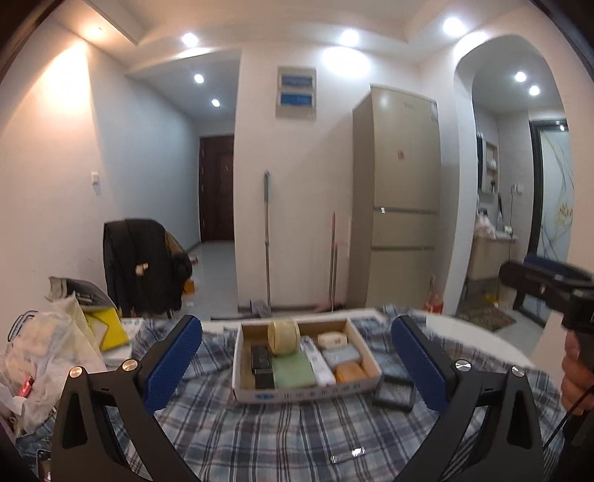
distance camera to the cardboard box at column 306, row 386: 32.6 centimetres
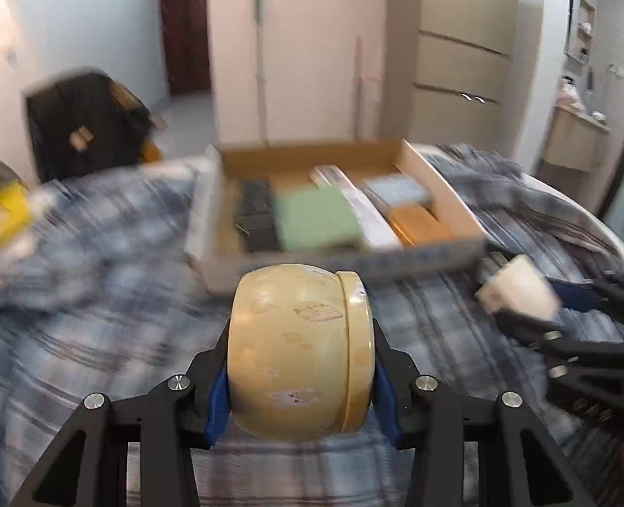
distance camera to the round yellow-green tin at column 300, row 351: 8.4 centimetres
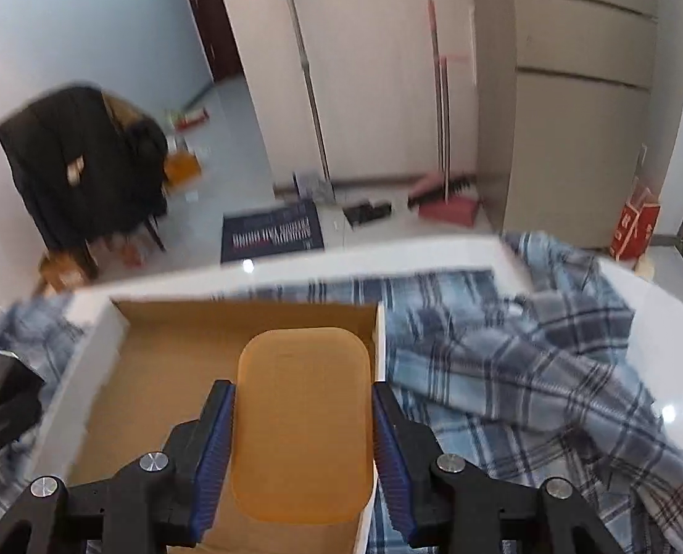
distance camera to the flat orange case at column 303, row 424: 10.8 centimetres
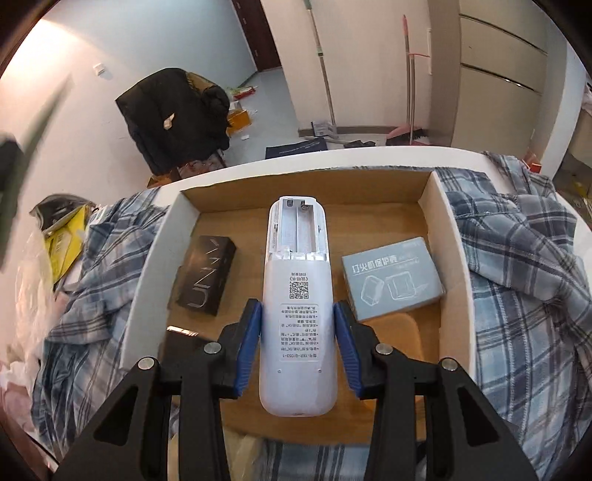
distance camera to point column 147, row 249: 22.5 centimetres
